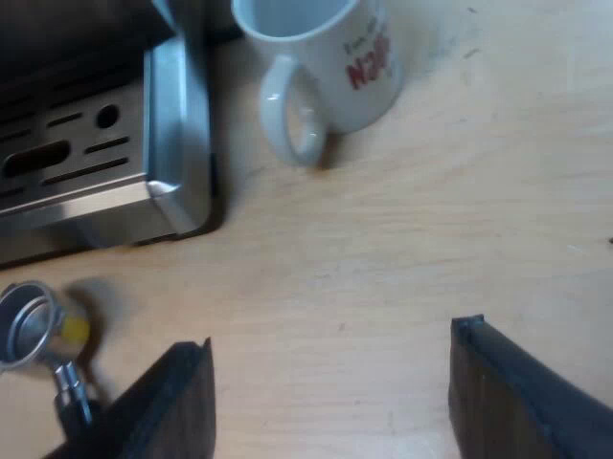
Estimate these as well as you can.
<question>does the camera sit more than 60 centimetres from the white mug near (321,67)</question>
<answer>no</answer>
<question>Determine the distance from point (155,322) to the white mug near (321,67). In cm, please. A rough figure will do. Reply in plain English.</question>
<answer>approx 20 centimetres</answer>
<question>Report the depth value at point (9,268). In cm, please. A rough figure will do. Reply in plain English.</question>
<answer>It's roughly 45 centimetres from the lens.</answer>
<question>Please determine whether point (582,386) is closer to the camera than point (500,397).</question>
<answer>no</answer>
<question>what depth is point (120,288) at
In cm, please. A rough figure will do. Reply in plain English.</question>
<answer>Estimated at 41 centimetres.</answer>
<question>Which is farther out, point (497,260) or point (155,322)? Reply in plain English.</question>
<answer>Point (155,322) is further.</answer>
